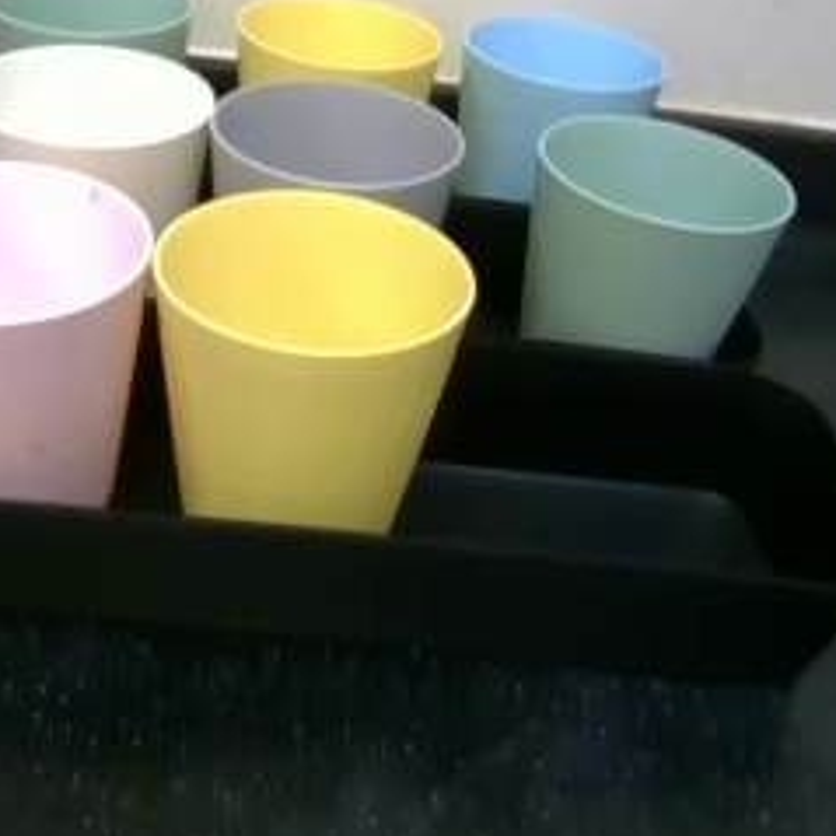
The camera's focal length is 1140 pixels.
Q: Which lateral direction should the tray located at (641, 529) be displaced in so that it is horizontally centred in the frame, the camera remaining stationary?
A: Left
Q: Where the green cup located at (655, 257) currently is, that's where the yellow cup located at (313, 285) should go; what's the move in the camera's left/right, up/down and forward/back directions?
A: 9.5 cm to the right / 0.9 cm up / 2.0 cm forward
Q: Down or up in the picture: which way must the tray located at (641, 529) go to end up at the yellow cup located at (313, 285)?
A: Up
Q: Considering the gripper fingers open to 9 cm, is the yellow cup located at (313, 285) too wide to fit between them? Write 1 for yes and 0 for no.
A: 0
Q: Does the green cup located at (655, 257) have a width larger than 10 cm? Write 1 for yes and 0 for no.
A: 0
